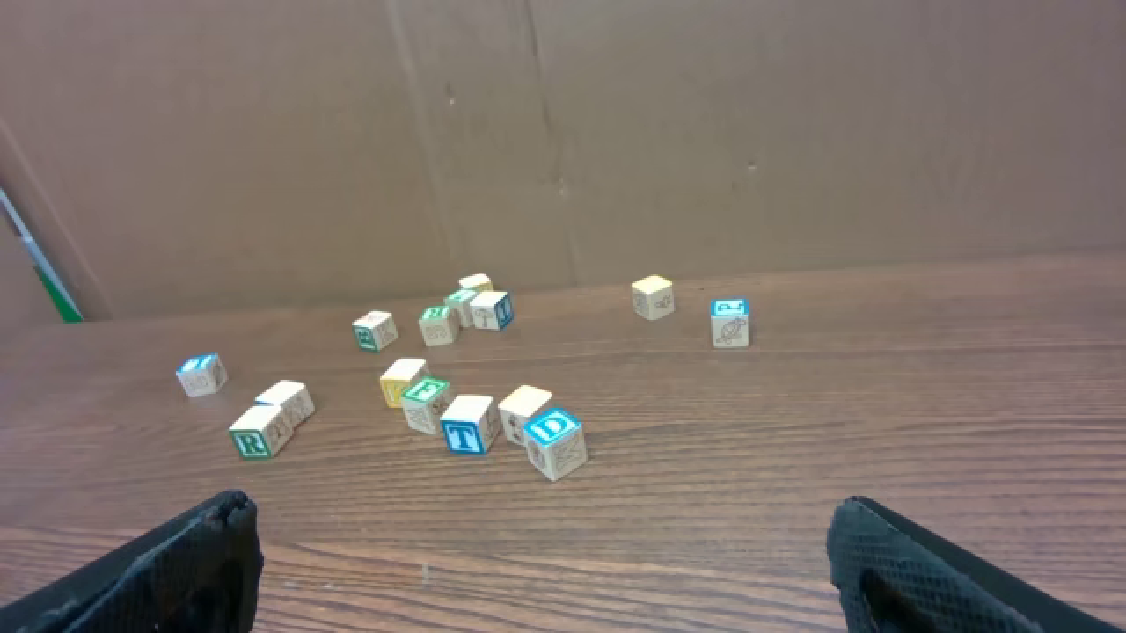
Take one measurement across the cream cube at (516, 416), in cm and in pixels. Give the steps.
Physical span ≈ 3.9 cm
Opposite edges: (506, 434), (533, 387)
Span in pixels = √((533 - 506)² + (434 - 387)²) = 54 px
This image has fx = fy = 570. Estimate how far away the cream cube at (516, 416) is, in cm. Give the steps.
Depth = focal length × physical span / span in pixels = 570 × 3.9 / 54 = 41.2 cm
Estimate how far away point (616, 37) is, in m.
0.532
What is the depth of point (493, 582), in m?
0.309
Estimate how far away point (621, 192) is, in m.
0.600
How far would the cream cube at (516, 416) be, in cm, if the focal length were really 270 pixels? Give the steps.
Depth = focal length × physical span / span in pixels = 270 × 3.9 / 54 = 19.5 cm
